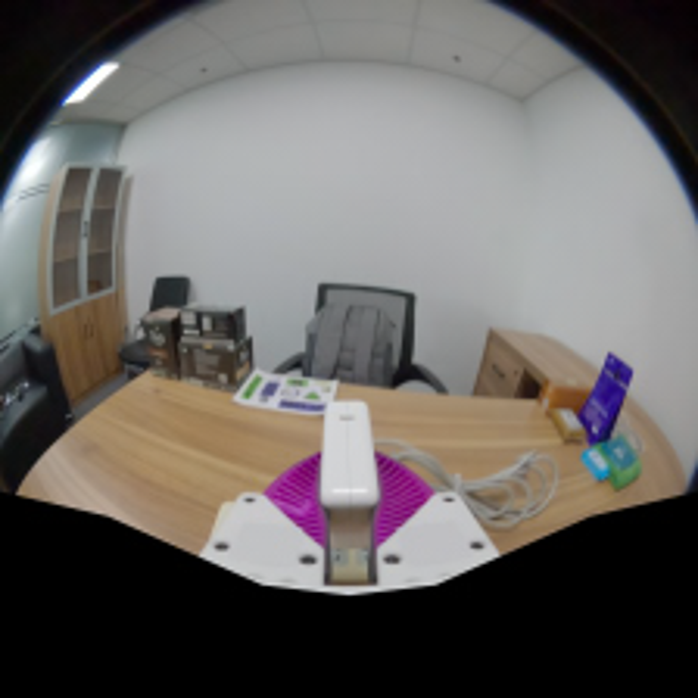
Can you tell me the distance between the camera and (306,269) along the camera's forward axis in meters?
1.59

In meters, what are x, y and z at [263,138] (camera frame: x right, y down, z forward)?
(-0.561, -1.363, 1.307)

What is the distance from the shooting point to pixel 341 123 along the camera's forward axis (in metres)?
1.26

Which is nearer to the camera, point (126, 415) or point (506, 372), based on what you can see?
point (126, 415)

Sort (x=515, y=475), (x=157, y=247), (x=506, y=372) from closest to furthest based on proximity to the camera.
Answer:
(x=515, y=475), (x=506, y=372), (x=157, y=247)

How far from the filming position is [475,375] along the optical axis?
1.74m

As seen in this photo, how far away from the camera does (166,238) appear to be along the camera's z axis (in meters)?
1.56

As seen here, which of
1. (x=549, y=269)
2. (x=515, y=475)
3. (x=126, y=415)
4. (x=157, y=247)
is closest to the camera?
(x=515, y=475)

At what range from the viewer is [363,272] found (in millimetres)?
1585

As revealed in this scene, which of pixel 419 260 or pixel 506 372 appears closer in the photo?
pixel 506 372

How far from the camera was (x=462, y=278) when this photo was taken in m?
1.55

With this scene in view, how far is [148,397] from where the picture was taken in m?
0.44

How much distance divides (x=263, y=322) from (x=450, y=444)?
152.1 cm

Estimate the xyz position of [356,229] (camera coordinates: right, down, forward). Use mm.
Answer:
(43, -700, 1501)

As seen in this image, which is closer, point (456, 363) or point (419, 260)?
point (419, 260)

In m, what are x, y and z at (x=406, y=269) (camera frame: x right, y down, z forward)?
(0.342, -0.469, 1.562)

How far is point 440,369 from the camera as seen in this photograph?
1745 mm

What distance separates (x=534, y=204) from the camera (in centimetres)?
132.4

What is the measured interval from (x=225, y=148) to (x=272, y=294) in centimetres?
113.8

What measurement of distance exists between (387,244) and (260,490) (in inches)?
58.69

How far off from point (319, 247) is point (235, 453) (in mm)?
1408

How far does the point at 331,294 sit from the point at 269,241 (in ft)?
2.45

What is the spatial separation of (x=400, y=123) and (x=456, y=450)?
177.9cm
